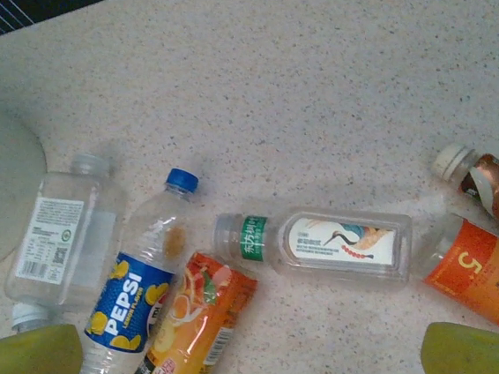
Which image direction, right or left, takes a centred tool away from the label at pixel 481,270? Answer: left
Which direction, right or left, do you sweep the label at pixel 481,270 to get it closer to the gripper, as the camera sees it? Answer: left
